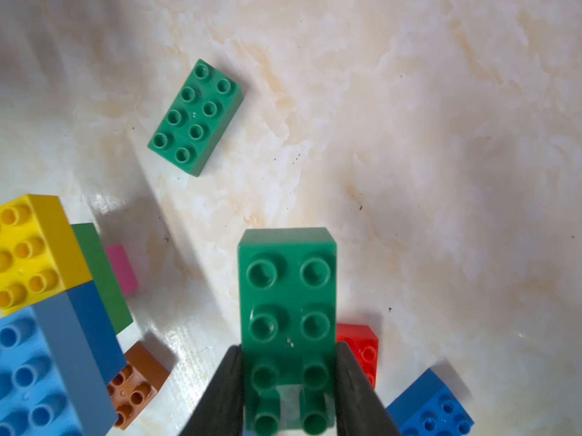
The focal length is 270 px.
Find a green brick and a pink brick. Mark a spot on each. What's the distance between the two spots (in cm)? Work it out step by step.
Green brick: at (197, 118), depth: about 17.0 cm
Pink brick: at (115, 253), depth: about 18.2 cm
Gap across the image: about 10.2 cm
Depth gap = 18.2 - 17.0 = 1.2 cm
Straight-line distance = sqrt(gap across the image^2 + depth gap^2) = sqrt(10.2^2 + 1.2^2) = 10.3 cm
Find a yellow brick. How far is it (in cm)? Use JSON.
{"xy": [23, 240], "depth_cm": 12.2}
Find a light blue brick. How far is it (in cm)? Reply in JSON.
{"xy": [26, 356], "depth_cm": 10.8}
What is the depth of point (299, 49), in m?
0.19
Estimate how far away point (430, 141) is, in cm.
20.0
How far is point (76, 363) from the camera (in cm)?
11.6
